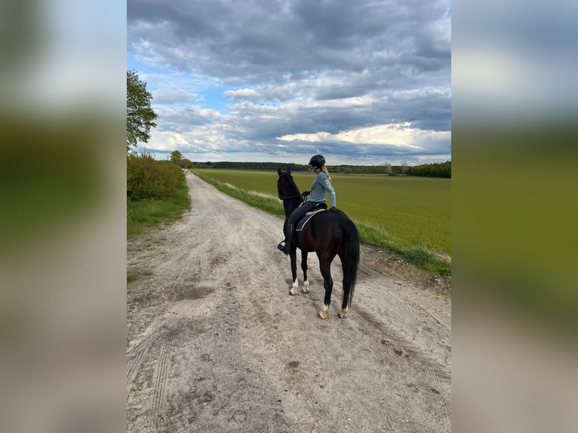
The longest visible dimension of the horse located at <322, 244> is 7.6ft.
